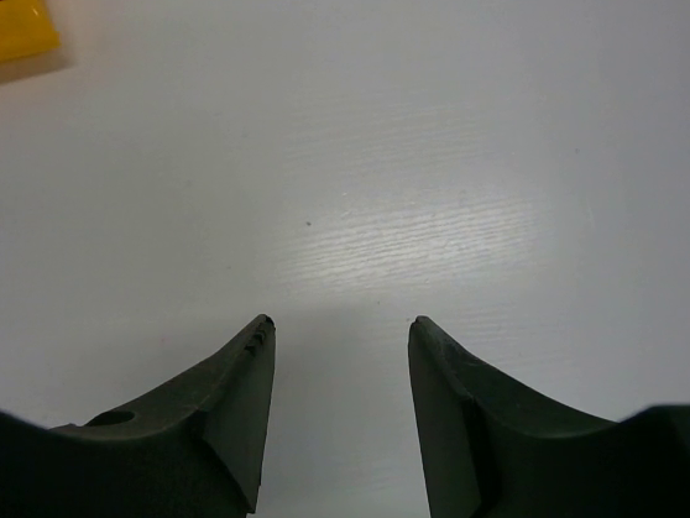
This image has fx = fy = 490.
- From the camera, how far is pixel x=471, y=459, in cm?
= 7.5
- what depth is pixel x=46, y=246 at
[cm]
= 29.2
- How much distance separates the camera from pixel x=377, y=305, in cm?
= 29.7
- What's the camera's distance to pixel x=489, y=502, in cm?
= 6.8
